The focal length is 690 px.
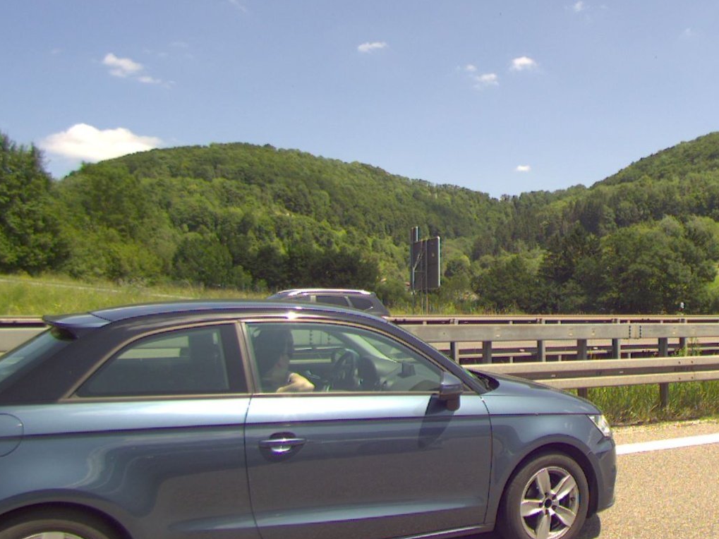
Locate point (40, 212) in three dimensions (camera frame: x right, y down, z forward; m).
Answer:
(-23.53, -4.05, 58.18)

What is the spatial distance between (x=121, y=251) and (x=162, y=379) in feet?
202

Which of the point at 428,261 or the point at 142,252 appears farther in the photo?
the point at 142,252

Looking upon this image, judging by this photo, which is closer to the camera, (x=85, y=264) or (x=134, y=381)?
(x=134, y=381)

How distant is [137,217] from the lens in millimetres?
69884

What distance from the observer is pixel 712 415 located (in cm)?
791

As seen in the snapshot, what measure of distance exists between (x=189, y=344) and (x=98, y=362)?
112 centimetres

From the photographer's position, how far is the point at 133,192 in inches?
2723

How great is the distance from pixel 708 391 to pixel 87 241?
5929cm

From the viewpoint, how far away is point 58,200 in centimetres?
5798

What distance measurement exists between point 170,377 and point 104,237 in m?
62.6

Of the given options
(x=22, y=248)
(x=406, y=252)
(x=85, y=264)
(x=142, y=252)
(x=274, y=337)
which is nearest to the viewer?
(x=274, y=337)

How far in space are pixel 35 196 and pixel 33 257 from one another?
16.3 feet

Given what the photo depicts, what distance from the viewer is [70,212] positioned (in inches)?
2598

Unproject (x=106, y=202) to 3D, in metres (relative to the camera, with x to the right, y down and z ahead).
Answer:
(-22.62, -5.79, 69.49)

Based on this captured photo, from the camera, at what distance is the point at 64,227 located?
61.1 meters

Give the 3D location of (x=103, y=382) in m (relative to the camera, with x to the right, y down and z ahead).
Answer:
(-1.05, 0.47, 3.17)

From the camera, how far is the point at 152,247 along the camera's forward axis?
68948 mm

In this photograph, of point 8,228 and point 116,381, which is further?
point 8,228

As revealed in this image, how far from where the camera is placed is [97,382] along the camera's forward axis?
3.12m

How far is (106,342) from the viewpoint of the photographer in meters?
3.42

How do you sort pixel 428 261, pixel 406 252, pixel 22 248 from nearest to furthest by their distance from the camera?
pixel 428 261 → pixel 406 252 → pixel 22 248

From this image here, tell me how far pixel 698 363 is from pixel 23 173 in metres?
58.5
